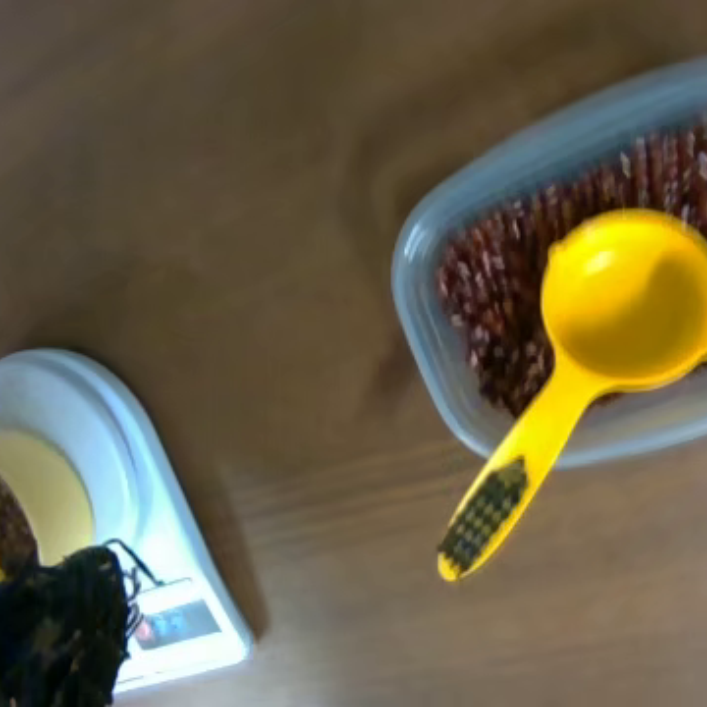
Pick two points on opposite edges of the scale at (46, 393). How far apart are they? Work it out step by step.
Real size ≈ 22.1 cm
Opposite edges: (4, 358), (208, 671)
Apparent size = √((208 − 4)² + (671 − 358)²) = 374 px
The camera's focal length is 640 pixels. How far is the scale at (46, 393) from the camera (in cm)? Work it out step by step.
Depth = focal length × real size / apparent size = 640 × 22.1 / 374 = 37.8 cm
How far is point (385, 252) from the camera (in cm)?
32.5
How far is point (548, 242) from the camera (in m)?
0.26
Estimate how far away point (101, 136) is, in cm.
36.6
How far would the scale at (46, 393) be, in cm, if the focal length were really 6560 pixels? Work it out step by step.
Depth = focal length × real size / apparent size = 6560 × 22.1 / 374 = 387.6 cm
